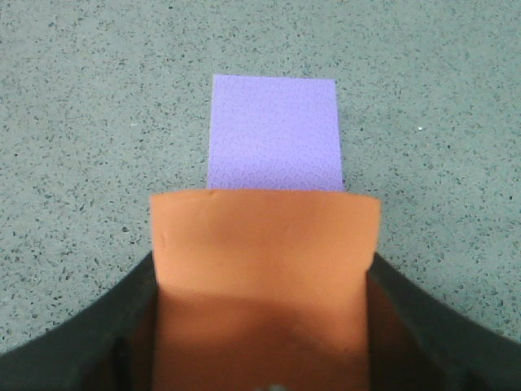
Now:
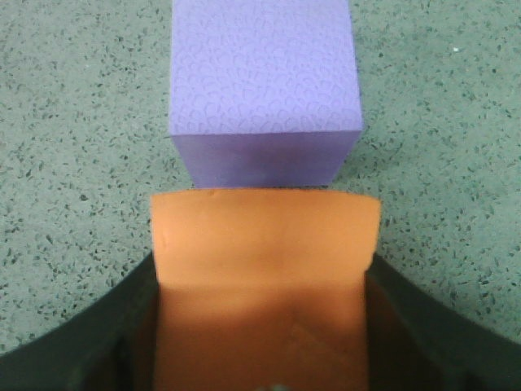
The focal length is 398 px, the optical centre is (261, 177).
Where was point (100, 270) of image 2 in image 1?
hidden
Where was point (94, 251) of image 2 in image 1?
hidden
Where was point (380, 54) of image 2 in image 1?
[361, 129]
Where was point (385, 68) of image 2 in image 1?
[364, 139]
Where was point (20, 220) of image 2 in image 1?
[74, 245]
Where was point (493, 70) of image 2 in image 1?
[448, 146]
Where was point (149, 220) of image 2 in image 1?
hidden
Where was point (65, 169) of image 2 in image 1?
[111, 206]
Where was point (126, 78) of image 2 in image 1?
[162, 136]
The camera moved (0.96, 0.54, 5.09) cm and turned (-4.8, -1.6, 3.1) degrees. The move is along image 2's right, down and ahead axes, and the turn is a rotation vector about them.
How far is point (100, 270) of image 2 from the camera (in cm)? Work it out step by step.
Match in image 1: hidden, so can't triangulate
Depth ~ 16.8 cm
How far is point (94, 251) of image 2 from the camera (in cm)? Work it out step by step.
Match in image 1: hidden, so can't triangulate
Depth ~ 17.0 cm
